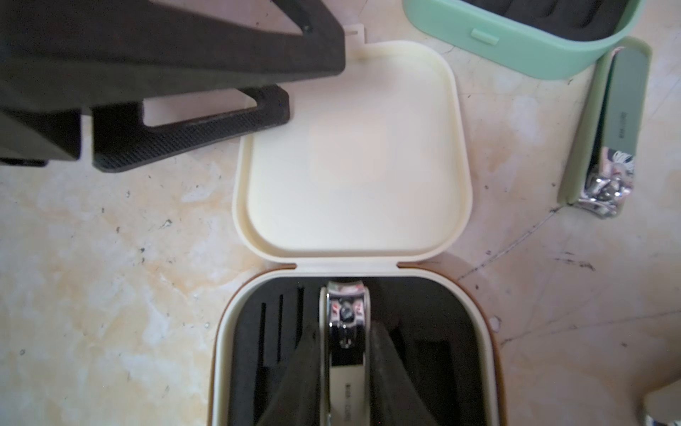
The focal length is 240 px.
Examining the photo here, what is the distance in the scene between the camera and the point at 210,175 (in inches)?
5.25

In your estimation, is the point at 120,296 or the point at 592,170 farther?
the point at 120,296

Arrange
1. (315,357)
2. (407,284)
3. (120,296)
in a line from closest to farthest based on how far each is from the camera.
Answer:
1. (315,357)
2. (407,284)
3. (120,296)

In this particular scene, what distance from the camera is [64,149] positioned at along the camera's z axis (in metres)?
0.069

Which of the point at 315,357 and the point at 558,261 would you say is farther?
the point at 558,261

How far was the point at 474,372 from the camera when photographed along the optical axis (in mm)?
97

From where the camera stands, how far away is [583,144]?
0.107m

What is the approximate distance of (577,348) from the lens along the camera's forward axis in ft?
0.326

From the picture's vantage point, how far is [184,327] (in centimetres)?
12.0

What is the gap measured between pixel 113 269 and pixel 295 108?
0.130 m

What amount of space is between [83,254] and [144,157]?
0.294ft

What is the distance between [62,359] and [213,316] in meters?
0.087

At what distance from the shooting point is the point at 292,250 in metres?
0.118

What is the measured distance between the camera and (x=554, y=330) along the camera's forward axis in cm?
10.1

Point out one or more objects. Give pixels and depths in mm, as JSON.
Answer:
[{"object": "cream-handled nail clipper", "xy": [347, 313], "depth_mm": 91}, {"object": "green-handled clipper", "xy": [611, 121], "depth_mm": 104}]

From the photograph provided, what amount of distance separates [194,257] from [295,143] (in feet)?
0.255

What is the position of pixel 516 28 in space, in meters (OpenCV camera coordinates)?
(0.080, -0.077, 0.108)

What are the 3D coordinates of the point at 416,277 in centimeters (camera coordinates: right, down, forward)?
(3.4, 2.7, 10.5)
